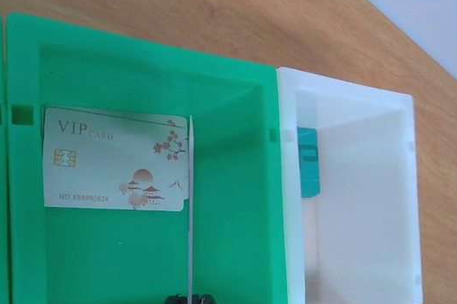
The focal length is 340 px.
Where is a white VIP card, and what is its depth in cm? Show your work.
Pixel: (112, 161)
Edge pixels: (114, 208), (117, 112)
Apparent size = √((117 − 114)² + (208 − 112)²) = 96 px
Physical size ≈ 5.7 cm
Depth = focal length × physical size ÷ apparent size = 340 × 5.7 ÷ 96 = 20.2 cm
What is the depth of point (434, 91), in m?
0.390
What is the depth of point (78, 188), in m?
0.189
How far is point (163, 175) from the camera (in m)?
0.213
